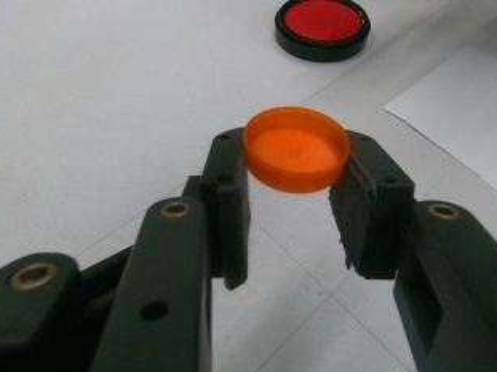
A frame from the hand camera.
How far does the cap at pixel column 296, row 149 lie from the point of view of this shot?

4.4 in.

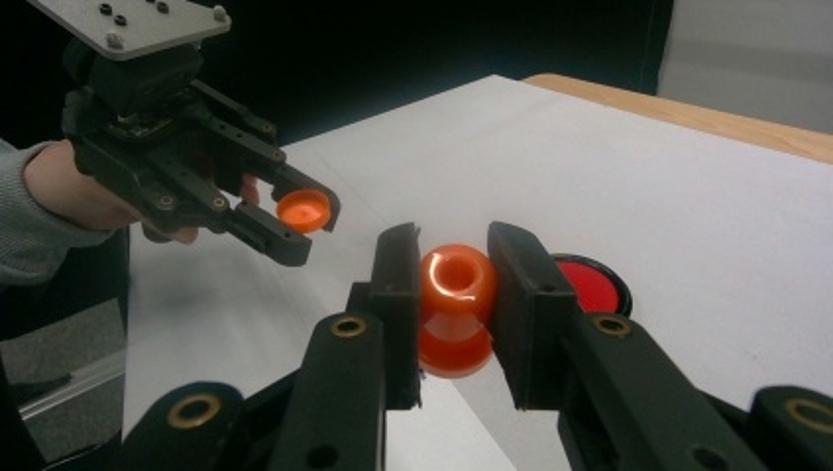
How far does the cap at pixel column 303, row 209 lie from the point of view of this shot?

8.6 in.

